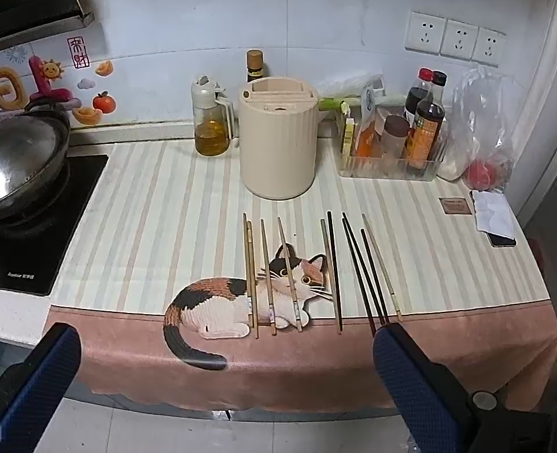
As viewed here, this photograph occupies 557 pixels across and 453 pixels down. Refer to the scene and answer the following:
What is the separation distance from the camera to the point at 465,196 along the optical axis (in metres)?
0.665

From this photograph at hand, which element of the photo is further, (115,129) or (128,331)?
(115,129)

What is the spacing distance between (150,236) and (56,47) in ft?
1.464

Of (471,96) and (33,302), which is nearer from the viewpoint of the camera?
(33,302)

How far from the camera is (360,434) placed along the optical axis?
96.3 centimetres

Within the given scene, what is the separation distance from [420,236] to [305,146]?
10.15 inches

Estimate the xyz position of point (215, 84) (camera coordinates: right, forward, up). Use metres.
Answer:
(-0.112, 0.617, 0.267)

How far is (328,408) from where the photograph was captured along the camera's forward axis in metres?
0.541

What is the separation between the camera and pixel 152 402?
53.8 centimetres

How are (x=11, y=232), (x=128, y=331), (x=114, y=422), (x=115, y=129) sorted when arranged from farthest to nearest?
(x=114, y=422)
(x=115, y=129)
(x=11, y=232)
(x=128, y=331)

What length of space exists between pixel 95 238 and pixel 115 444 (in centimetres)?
77.1

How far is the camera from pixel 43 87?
61.1cm

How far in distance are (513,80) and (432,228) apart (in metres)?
0.421

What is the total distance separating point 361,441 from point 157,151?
40.24 inches

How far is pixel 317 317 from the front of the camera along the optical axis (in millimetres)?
489

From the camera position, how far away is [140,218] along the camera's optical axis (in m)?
0.603

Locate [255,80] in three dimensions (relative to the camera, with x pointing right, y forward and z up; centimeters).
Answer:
(-3.3, 57.1, 25.1)

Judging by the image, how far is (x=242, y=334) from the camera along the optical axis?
0.466 metres

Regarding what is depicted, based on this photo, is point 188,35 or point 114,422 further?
point 114,422

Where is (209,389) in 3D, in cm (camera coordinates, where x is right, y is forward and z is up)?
(-9.7, 48.3, -24.5)

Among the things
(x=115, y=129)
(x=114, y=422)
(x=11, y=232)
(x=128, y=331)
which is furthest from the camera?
(x=114, y=422)

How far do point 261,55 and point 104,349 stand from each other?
0.550 meters

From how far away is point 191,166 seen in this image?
2.284 feet
